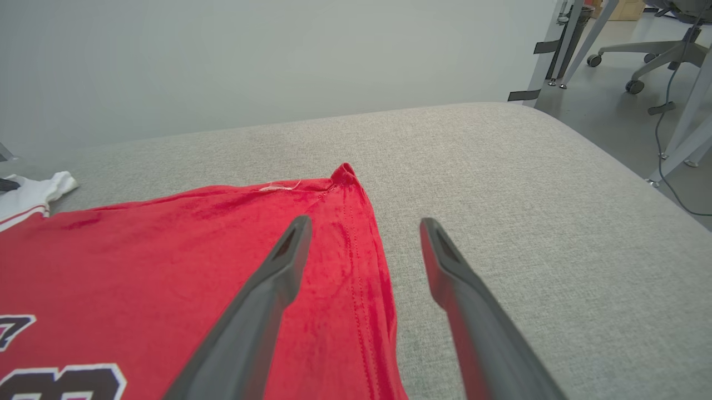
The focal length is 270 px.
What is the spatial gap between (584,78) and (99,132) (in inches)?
87.08

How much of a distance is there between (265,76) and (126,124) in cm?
27.6

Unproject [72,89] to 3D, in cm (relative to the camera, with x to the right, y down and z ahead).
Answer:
(-47.6, -18.3, 43.9)

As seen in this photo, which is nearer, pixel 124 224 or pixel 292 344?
pixel 292 344

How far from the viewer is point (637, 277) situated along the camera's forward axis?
16.7 cm

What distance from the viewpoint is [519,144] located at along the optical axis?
28.5 centimetres

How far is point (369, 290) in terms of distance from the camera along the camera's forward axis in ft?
0.53

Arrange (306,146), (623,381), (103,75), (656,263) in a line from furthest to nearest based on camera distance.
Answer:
(103,75)
(306,146)
(656,263)
(623,381)

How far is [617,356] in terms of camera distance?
13.5cm

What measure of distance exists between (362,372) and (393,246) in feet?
0.26

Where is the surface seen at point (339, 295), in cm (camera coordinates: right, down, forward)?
(-0.9, 5.8, 16.2)

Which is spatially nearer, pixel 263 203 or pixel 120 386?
pixel 120 386

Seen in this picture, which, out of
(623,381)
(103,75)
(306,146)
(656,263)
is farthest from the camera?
(103,75)

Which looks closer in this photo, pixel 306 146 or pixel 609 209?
pixel 609 209

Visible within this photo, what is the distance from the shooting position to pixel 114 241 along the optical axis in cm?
19.6

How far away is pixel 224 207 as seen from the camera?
8.60 inches

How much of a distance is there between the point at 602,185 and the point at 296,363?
0.930ft

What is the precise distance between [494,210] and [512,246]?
1.39 inches

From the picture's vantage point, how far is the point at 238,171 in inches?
10.07

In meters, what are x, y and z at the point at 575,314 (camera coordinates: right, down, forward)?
(0.126, 0.067, 0.152)

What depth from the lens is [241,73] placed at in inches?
17.83

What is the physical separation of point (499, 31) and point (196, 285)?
0.57 metres

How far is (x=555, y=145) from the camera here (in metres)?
0.29
